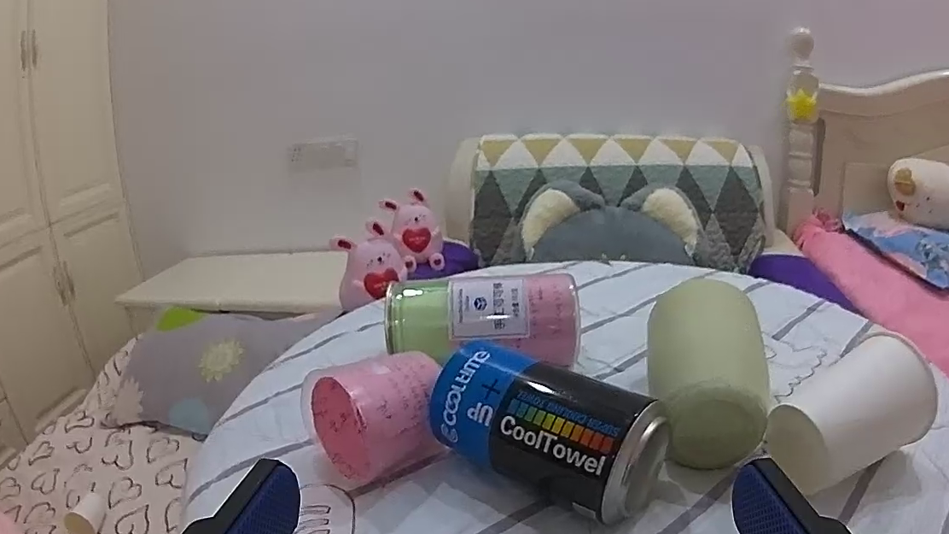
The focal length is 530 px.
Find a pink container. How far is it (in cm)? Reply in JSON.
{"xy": [364, 410], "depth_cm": 24.1}
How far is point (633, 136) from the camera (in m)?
1.206
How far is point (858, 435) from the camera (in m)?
0.213
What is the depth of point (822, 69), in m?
1.062
